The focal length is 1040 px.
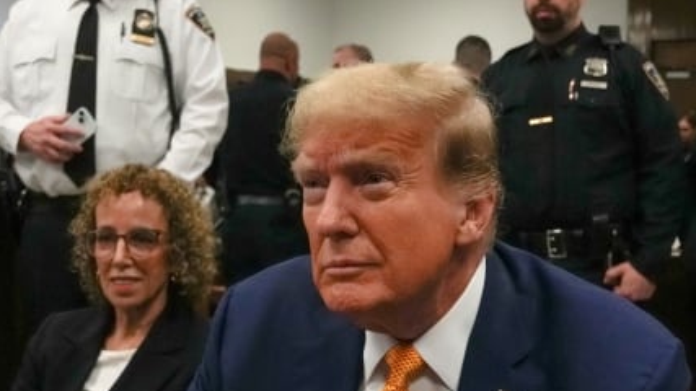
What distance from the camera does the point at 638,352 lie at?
3.68 ft

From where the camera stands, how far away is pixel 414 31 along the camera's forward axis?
11175 millimetres

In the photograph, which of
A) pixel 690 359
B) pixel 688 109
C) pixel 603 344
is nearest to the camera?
pixel 603 344

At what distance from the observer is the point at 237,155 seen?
443 cm

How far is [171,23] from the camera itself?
2.68 meters

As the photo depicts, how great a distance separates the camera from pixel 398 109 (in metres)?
1.11

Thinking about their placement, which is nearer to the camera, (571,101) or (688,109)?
(571,101)

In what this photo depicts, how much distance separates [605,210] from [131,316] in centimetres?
127

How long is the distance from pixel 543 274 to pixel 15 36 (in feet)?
6.21

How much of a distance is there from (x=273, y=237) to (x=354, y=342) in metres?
3.13

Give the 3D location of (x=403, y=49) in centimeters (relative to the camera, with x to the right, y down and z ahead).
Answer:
(59, -157, 1120)

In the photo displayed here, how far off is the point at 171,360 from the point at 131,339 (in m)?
0.14

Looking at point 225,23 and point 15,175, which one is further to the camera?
point 225,23

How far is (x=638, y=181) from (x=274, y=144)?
196 cm

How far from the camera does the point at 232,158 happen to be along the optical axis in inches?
175

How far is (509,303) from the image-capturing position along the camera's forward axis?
1.19 metres

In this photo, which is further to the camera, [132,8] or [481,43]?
[481,43]

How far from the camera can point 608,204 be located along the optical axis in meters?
2.68

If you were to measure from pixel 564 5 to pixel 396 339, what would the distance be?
1789mm

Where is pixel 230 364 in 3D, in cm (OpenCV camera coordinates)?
(-14, 20, 126)

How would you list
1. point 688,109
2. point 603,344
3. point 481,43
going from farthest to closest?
1. point 688,109
2. point 481,43
3. point 603,344

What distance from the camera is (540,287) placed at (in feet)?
3.99

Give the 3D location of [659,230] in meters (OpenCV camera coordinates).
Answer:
(0.80, 0.09, 2.67)
